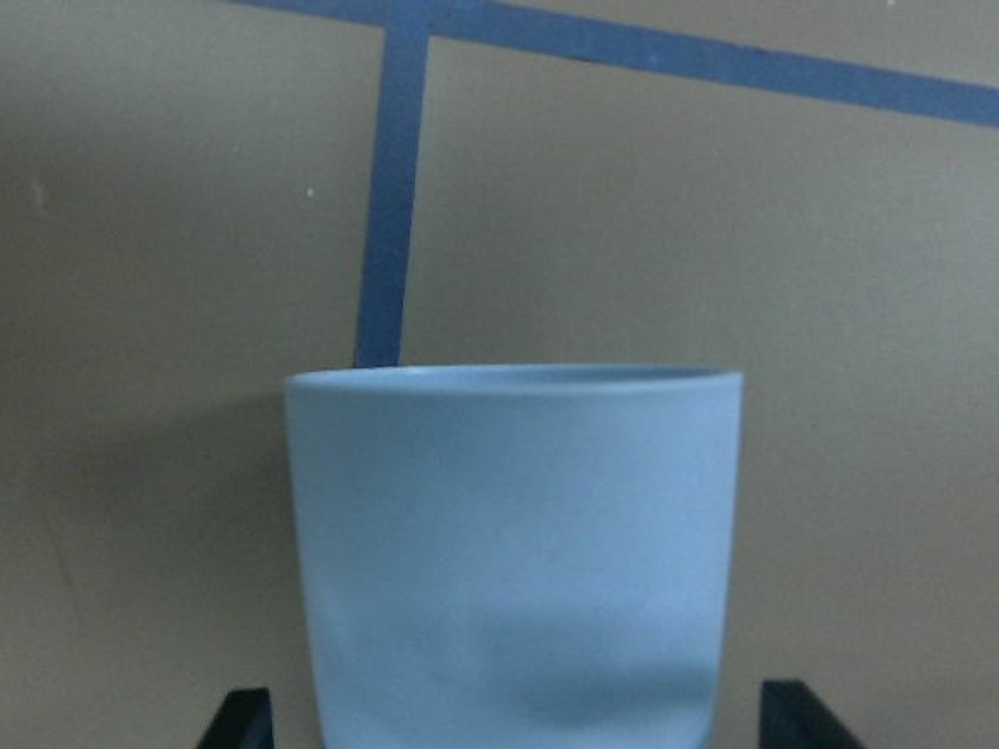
what move, relative to the hand itself, reaches the cup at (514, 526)
No need to be exact. Right: 0 centimetres, then up: 4 centimetres, then forward: 0 centimetres
